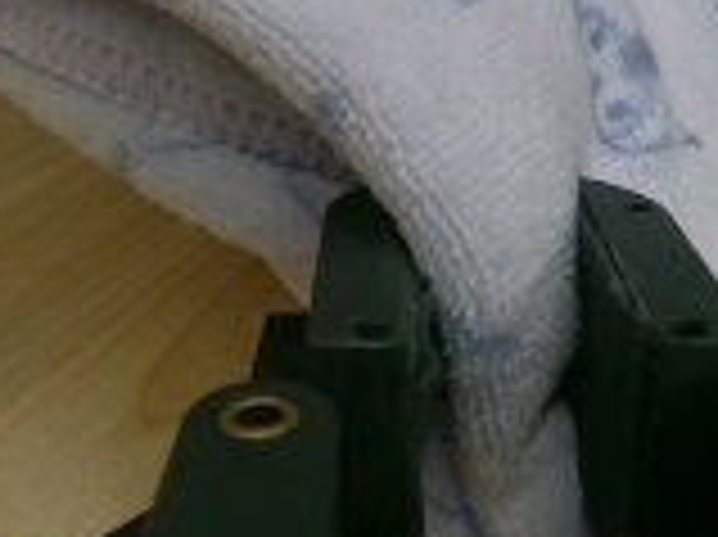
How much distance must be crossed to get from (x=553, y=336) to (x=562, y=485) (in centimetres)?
1.4

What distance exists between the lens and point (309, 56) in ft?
0.269

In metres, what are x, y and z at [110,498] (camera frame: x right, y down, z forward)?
(-0.038, 0.035, 0.153)

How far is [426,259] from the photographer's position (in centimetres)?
8.9

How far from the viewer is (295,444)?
6.9 cm

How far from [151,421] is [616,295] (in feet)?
0.321

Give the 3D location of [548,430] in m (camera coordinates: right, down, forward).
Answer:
(0.018, 0.016, 0.095)

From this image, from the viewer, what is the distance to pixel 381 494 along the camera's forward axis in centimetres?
7.9

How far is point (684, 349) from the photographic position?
0.244 ft

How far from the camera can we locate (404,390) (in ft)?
0.253

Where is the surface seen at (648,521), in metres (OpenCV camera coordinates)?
(0.024, 0.021, 0.080)

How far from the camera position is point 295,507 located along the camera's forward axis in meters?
0.063

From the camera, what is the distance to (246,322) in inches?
6.76

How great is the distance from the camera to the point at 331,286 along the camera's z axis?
3.28 inches

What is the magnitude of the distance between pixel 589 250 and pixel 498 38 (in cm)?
2.2
